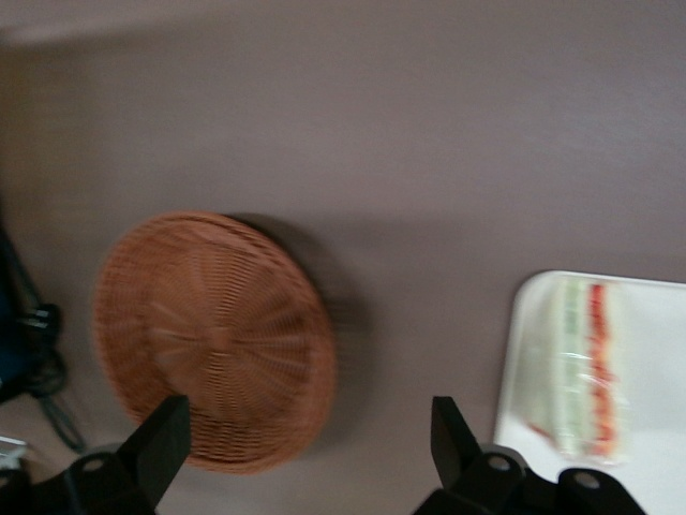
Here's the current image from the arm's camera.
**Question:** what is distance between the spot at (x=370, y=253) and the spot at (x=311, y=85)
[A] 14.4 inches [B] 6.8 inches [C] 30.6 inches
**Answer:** B

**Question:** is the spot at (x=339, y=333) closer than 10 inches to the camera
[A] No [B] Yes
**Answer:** A

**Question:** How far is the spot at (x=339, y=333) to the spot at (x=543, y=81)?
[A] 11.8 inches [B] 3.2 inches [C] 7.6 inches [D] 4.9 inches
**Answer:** A

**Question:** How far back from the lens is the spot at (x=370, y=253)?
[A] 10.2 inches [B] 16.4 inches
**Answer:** B

